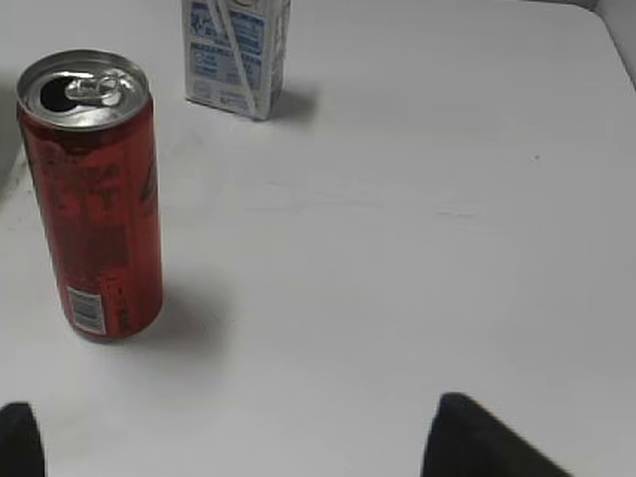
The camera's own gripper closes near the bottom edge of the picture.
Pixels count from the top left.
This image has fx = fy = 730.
- Quick one: gripper-relative move to the can at <85, 103>, all three components (mm)? Positive means left and up and forward.
= [56, 27, 198]
